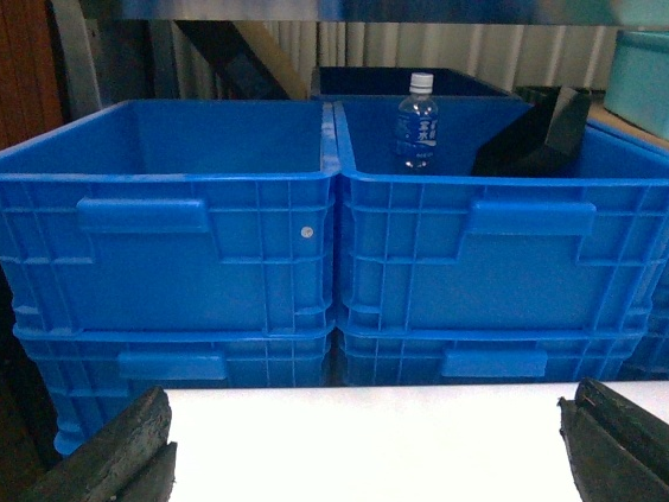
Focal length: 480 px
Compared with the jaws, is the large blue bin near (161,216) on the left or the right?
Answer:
Left.
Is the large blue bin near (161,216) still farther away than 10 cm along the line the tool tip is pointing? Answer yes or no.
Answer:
Yes.
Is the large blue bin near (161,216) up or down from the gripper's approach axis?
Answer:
Down.
